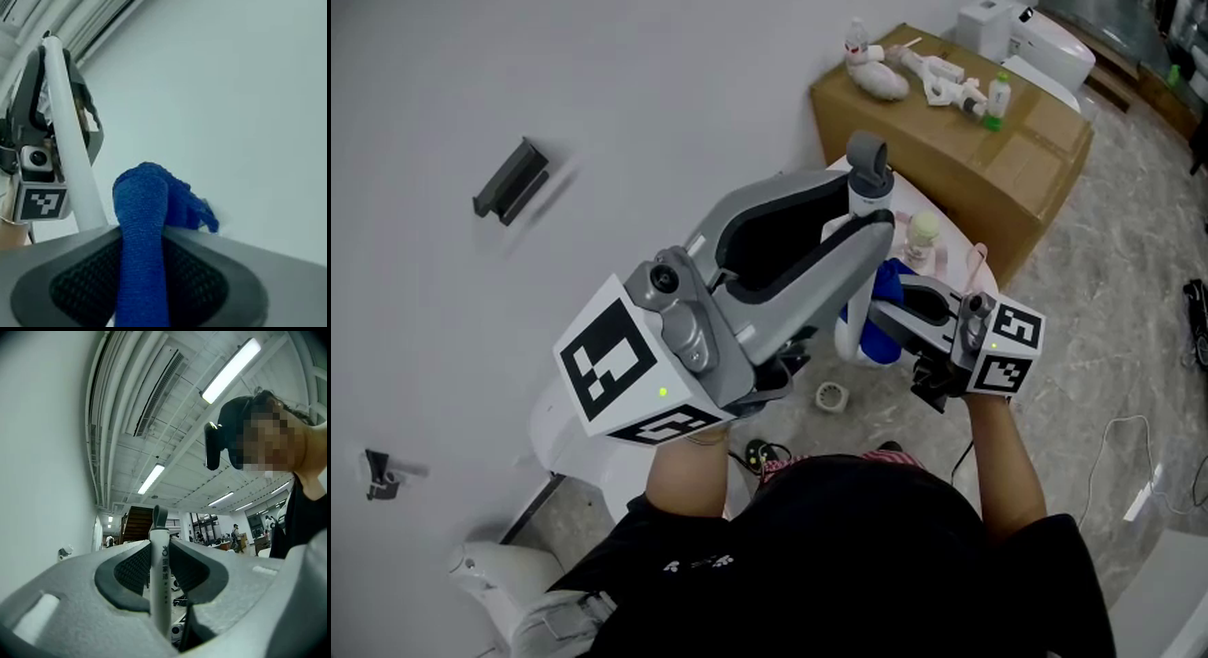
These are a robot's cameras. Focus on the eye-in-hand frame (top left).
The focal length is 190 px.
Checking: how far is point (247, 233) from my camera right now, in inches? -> Roughly 28.5 inches from the viewpoint.
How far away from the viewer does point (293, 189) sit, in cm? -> About 65.8 centimeters from the camera.
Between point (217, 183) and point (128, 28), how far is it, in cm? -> ~136.3 centimeters
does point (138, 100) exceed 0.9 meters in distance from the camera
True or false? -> True
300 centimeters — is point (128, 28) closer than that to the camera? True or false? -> True
